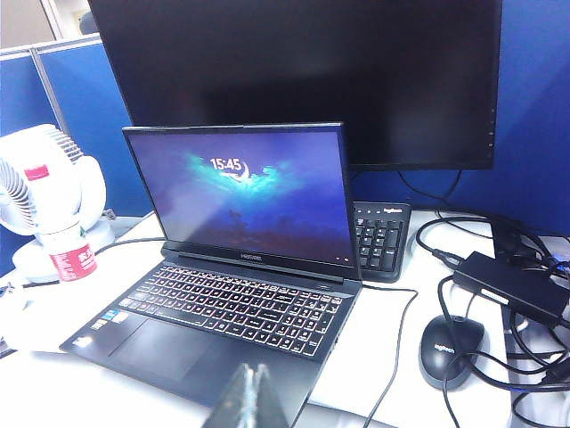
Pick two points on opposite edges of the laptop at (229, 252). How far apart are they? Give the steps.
True size ≈ 33.2 cm
Edge pixels: (187, 398), (266, 125)
Size in the image = √((266 - 187)² + (398 - 125)²) = 284 px
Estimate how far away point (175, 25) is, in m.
0.633
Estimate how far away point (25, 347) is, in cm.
58.9
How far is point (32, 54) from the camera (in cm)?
96.0
